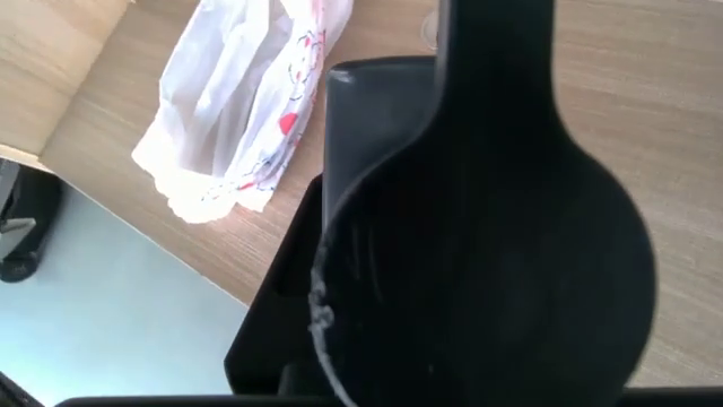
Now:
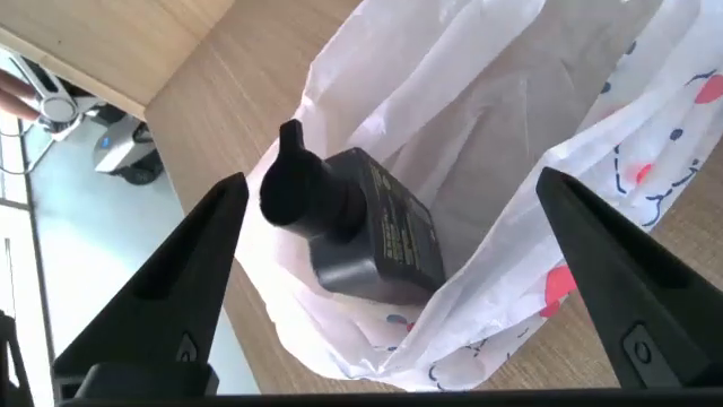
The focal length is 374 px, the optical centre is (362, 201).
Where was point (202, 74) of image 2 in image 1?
[82, 118]
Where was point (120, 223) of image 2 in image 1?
[1, 329]
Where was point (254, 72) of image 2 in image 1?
[124, 104]
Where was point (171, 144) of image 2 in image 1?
[72, 170]
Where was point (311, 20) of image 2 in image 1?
[153, 64]
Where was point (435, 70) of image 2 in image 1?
[227, 68]
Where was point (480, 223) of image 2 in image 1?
hidden
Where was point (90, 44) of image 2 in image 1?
out of view
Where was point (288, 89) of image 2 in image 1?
[150, 106]
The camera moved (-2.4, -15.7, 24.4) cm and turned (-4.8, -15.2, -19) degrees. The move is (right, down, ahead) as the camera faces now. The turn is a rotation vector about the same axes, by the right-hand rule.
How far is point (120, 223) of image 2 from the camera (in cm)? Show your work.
Match in image 1: (1, 329)
Lens distortion: small
Without the rotation = (1, 329) rotated by (4.8, 15.2, 19) degrees = (146, 190)
Disparity in y = 190 - 223 = -33 px
Pixels from centre = 190 - 201 = -11 px
Depth = (focal length · move down - pixels from centre · move ahead) / disparity = (374 · (-15.7) - (-11) · 24.4) / (-33) = (-5871.8 - (-268.4)) / (-33) = -5603.4 / (-33) = 169.8 cm
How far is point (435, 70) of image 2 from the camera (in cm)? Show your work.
Match in image 1: (227, 68)
Lens distortion: small
Without the rotation = (227, 68) rotated by (4.8, 15.2, 19) degrees = (381, 18)
Disparity in x = 381 - 435 = -54 px
Pixels from centre = 381 - 362 = 19 px
Depth = (focal length · move right - pixels from centre · move ahead) / disparity = (374 · (-2.4) - 19 · 24.4) / (-54) = (-897.6 - 463.6) / (-54) = -1361.2 / (-54) = 25.2 cm
